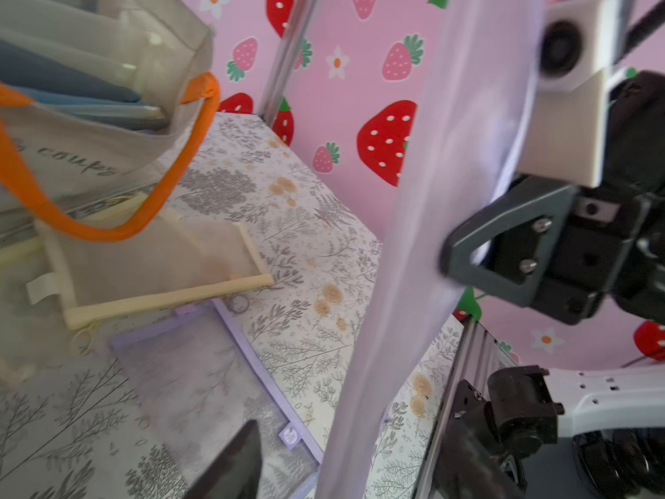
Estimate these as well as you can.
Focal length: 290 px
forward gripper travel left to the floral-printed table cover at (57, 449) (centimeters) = 7.7
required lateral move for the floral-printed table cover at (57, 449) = left
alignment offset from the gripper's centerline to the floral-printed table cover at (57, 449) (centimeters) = left 22.9 / down 13.0
